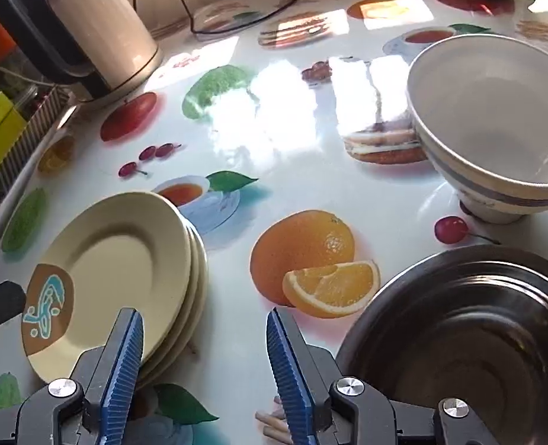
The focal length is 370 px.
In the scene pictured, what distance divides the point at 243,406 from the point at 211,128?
24.1 centimetres

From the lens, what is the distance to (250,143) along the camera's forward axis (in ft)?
0.964

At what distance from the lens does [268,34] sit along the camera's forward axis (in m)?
0.404

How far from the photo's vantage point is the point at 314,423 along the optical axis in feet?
0.238

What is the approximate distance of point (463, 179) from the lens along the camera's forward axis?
14.1cm

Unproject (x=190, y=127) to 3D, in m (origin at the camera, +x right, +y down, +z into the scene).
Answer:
(-0.079, -0.093, 0.339)

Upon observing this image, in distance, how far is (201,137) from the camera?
1.055 ft

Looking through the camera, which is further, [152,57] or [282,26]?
[152,57]

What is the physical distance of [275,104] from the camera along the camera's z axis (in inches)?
12.38

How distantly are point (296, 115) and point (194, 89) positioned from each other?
0.147m

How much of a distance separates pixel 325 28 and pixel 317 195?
24.0cm

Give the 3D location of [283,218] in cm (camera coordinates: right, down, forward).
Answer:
(0.6, -0.2, 23.9)

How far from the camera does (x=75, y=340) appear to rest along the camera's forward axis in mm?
207

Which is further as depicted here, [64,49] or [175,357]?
[64,49]

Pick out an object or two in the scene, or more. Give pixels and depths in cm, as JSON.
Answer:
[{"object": "table", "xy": [260, 117], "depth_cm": 31.1}, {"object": "steel bowl", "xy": [480, 354], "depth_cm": 14.8}]

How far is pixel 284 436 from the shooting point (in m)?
0.161

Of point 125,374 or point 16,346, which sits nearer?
point 125,374

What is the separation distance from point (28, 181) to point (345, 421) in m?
0.496
